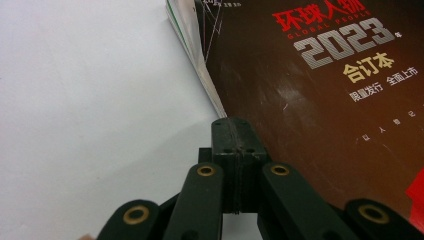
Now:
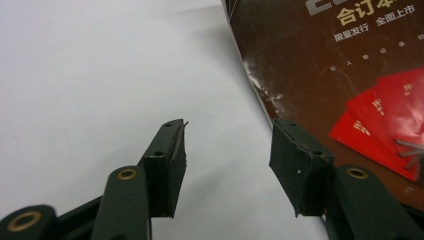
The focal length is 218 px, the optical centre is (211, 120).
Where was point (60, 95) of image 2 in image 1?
[52, 31]
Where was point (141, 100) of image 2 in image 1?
[148, 38]
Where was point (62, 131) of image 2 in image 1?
[57, 72]
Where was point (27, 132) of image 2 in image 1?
[16, 73]
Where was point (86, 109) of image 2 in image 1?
[83, 48]
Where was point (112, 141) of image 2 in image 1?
[116, 85]
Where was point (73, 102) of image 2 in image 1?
[68, 39]
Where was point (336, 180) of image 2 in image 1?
on the gripper
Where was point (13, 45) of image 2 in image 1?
out of view
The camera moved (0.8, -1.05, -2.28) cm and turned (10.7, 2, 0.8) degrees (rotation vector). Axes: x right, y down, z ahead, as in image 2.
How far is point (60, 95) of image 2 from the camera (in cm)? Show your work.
Match in image 1: (52, 31)
Lens distortion: small
Corrected for the turn = (52, 31) rotated by (-10.7, -2, -0.8) degrees = (48, 76)
Disparity in y = 76 - 95 = -19 px
Pixels from centre = 76 - 120 = -44 px
Depth = (focal length × move down - pixels from centre × move ahead) / disparity = (218 × (-1.05) - (-44) × (-2.28)) / (-19) = (-228.9 - 100.32) / (-19) = -329.22 / (-19) = 17.3 cm
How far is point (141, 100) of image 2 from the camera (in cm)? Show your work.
Match in image 1: (148, 38)
Lens distortion: small
Corrected for the turn = (148, 38) rotated by (-10.7, -2, -0.8) degrees = (142, 82)
Disparity in y = 82 - 100 = -18 px
Pixels from centre = 82 - 120 = -38 px
Depth = (focal length × move down - pixels from centre × move ahead) / disparity = (218 × (-1.05) - (-38) × (-2.28)) / (-18) = (-228.9 - 86.64) / (-18) = -315.54 / (-18) = 17.5 cm
